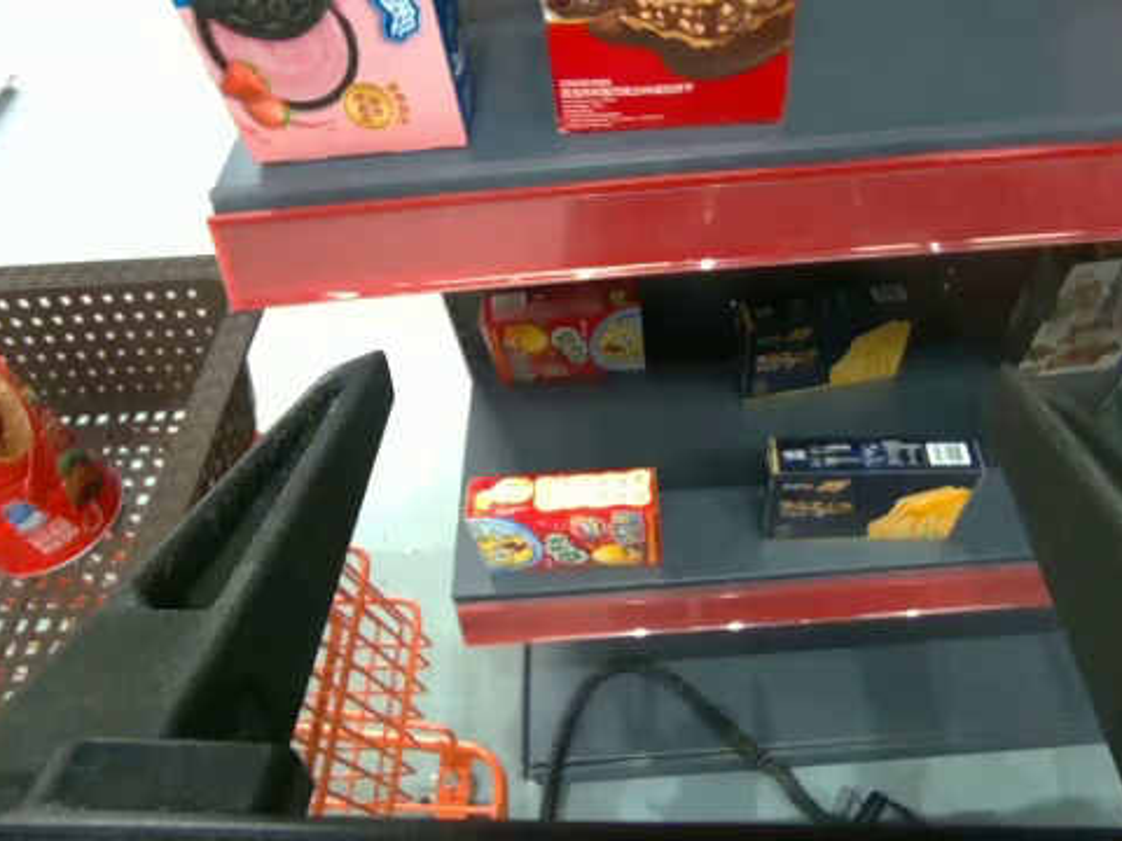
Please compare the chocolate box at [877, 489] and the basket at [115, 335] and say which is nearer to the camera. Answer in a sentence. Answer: It looks like the basket is nearer.
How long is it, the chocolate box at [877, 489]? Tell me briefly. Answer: Roughly 157 mm at its longest.
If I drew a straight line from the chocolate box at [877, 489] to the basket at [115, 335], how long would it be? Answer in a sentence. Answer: They're about 498 mm apart.
